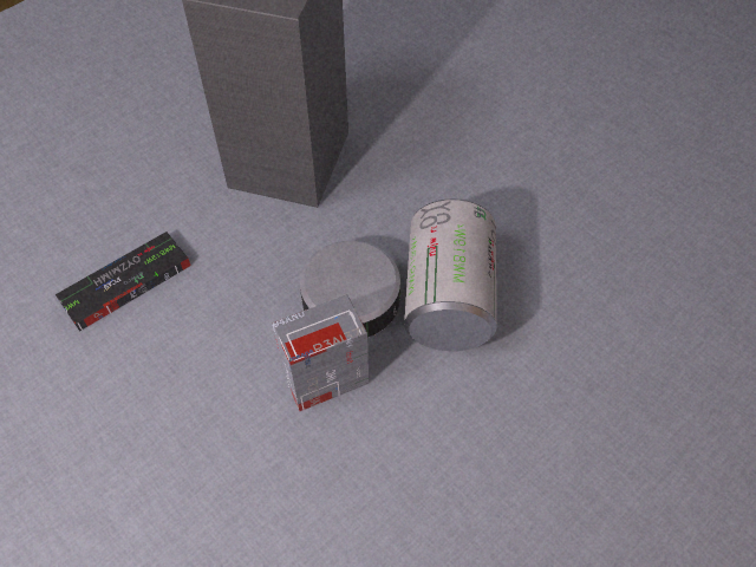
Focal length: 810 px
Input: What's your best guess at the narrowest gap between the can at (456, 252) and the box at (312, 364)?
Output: 4.1cm
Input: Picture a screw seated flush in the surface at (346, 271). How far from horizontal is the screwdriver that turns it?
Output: 90 deg
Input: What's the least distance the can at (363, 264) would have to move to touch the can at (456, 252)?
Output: 0.6cm
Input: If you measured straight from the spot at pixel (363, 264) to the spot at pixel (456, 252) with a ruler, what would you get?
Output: 8.6cm
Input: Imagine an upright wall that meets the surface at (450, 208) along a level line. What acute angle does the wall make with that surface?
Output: 83 deg
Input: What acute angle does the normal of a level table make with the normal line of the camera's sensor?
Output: 34 deg
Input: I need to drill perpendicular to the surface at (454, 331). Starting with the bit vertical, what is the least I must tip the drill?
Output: 90 deg
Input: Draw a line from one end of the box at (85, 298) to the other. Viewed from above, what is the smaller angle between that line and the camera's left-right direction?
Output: 38 deg
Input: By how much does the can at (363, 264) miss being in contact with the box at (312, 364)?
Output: 0.5cm
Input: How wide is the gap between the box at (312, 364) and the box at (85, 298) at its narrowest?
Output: 14.1cm
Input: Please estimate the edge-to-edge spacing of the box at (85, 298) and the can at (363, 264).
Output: 10.7cm
